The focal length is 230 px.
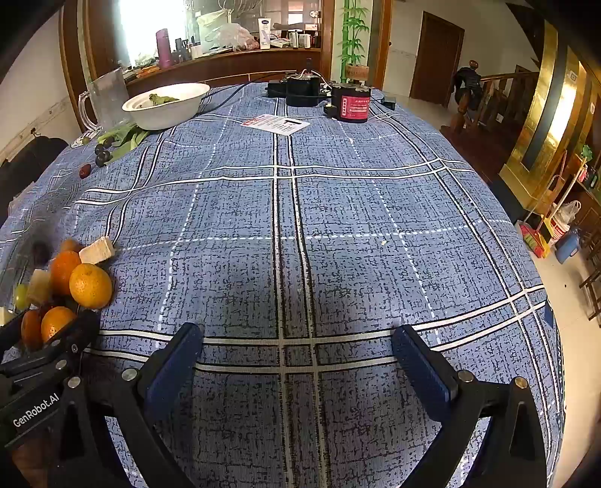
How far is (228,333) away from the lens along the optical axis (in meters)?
0.112

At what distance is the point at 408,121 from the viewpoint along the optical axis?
0.876ft

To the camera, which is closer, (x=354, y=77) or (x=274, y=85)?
(x=354, y=77)

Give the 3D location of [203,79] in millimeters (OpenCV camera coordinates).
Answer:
(-411, -786, 722)

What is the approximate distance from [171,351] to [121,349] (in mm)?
61

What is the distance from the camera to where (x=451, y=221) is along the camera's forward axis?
15.5 centimetres

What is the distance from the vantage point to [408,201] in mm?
173

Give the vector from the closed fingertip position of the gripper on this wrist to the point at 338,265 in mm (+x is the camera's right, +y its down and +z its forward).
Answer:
(24, -32, 7)

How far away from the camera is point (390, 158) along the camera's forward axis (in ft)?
0.696

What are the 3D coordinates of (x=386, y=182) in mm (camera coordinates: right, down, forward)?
(80, -69, 188)

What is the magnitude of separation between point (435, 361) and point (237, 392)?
0.290 ft

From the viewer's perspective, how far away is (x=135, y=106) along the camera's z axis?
0.248 m

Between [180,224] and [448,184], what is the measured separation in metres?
0.239

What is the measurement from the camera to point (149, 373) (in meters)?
0.061

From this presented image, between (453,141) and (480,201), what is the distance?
9.182 feet

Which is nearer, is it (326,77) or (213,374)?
(213,374)

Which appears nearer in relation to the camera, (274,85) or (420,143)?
(420,143)

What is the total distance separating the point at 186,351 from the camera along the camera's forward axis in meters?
0.085

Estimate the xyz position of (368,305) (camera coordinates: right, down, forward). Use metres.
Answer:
(0.039, 0.026, 0.121)

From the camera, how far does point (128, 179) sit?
0.197 metres

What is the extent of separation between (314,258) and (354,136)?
19.4 cm

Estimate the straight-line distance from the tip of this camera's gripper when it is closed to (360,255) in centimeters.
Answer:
5.6

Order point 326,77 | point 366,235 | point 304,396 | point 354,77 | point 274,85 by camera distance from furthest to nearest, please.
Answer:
point 326,77, point 274,85, point 354,77, point 366,235, point 304,396

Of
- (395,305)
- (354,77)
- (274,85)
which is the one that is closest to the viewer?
(395,305)

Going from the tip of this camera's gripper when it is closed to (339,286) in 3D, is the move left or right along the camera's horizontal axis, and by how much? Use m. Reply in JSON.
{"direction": "right", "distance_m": 0.023}

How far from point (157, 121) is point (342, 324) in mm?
362

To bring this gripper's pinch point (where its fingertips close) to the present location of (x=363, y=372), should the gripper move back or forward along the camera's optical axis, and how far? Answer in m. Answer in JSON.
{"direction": "back", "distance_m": 0.030}
